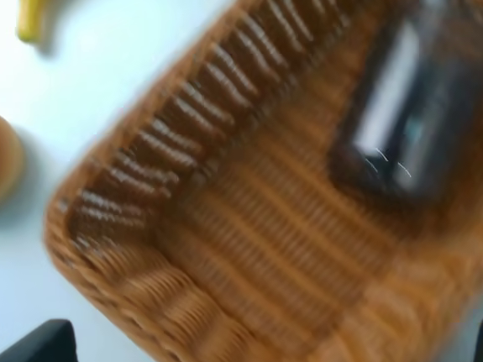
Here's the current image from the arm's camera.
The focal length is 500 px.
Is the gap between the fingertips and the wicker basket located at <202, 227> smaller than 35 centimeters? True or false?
true

